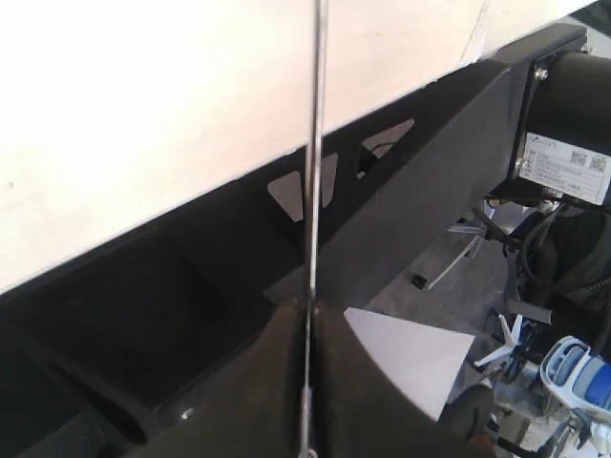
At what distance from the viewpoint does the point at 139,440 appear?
258 millimetres

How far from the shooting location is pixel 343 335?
0.313 feet

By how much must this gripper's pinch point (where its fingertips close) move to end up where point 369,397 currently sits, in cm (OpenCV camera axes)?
(0.9, -0.2, -4.5)

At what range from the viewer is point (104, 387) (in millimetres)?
231

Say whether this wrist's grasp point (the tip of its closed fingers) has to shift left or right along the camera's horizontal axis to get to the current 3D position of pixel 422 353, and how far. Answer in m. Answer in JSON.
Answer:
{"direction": "right", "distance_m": 0.057}

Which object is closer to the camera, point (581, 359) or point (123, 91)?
point (123, 91)

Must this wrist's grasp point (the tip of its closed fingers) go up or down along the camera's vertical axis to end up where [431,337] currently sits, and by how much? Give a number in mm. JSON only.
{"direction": "down", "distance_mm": 35}

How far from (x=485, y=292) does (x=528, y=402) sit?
84.7 centimetres

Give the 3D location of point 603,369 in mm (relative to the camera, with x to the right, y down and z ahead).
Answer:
(1617, 876, 2557)

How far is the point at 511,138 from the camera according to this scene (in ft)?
1.11

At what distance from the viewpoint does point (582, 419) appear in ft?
8.84

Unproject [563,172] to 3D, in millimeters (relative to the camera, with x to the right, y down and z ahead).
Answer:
(183, -25, 333)

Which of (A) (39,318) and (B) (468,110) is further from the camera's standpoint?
(B) (468,110)

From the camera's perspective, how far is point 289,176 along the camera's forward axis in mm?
430

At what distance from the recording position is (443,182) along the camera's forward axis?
0.35 meters

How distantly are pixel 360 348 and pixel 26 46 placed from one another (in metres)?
0.12

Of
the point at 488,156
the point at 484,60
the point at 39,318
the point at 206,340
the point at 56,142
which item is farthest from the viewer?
the point at 488,156

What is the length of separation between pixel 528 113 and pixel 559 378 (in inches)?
114.25

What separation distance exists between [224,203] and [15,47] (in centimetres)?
27.8

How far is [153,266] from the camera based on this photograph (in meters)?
0.32

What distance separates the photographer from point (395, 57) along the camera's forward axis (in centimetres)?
24.7

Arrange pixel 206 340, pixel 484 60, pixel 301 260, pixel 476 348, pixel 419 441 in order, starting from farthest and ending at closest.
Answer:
pixel 476 348 > pixel 301 260 > pixel 484 60 > pixel 206 340 > pixel 419 441

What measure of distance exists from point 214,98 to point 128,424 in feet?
0.60

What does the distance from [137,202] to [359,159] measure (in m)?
0.22

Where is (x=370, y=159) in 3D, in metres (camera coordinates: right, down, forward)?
(0.053, -0.037, 0.368)

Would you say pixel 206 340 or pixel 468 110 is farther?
pixel 468 110

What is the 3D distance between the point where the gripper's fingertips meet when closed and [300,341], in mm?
26
